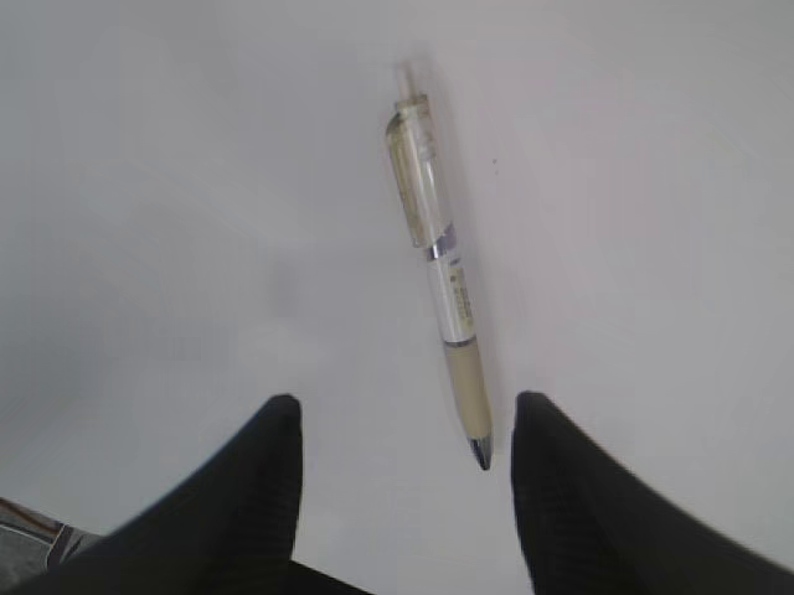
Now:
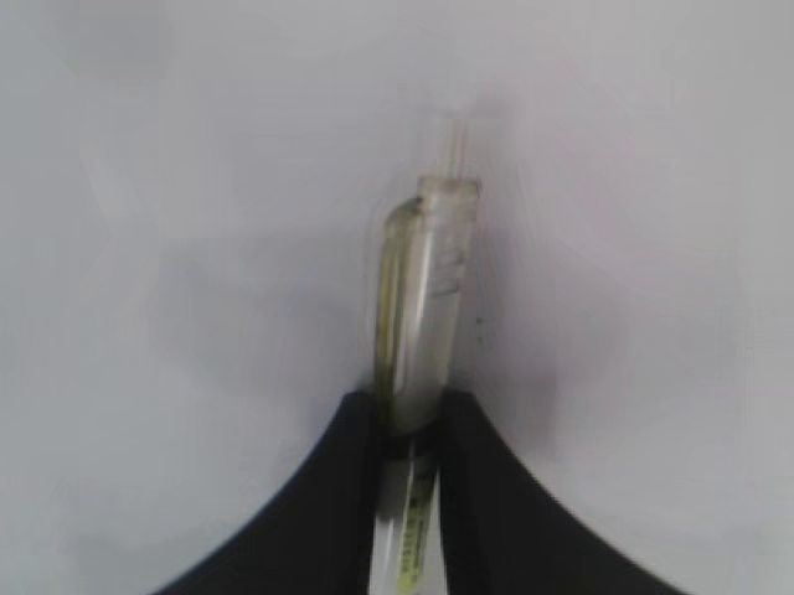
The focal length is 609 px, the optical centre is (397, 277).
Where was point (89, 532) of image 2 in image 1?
[278, 330]
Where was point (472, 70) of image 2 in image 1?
[461, 24]
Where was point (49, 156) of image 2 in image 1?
[238, 108]
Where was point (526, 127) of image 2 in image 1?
[495, 52]
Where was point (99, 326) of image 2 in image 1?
[273, 203]
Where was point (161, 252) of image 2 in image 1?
[303, 154]
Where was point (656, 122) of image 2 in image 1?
[566, 38]
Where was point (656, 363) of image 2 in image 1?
[589, 179]
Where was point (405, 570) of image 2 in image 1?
[462, 318]
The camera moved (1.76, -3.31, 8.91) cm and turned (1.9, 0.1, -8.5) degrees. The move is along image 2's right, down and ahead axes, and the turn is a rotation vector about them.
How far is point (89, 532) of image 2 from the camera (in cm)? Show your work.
In image 1: (278, 330)
Lens distortion: small
Corrected for the turn = (278, 330) rotated by (-1.9, -0.1, 8.5) degrees = (268, 332)
Shift in y = 332 - 532 = -200 px
Pixels from centre = 332 - 277 = 55 px
Depth = (focal length * move down - pixels from centre * move ahead) / shift = (609 * (-3.31) - 55 * 8.91) / (-200) = (-2015.79 - 490.05) / (-200) = -2505.84 / (-200) = 12.5 cm
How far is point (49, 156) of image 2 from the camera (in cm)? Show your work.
In image 1: (238, 108)
Lens distortion: small
Corrected for the turn = (238, 108) rotated by (-1.9, -0.1, 8.5) degrees = (263, 108)
Shift in x = 263 - 49 = 214 px
Pixels from centre = 263 - 397 = -134 px
Depth = (focal length * move right - pixels from centre * move ahead) / shift = (609 * 1.76 - (-134) * 8.91) / 214 = (1071.84 - (-1193.94)) / 214 = 2265.78 / 214 = 10.6 cm
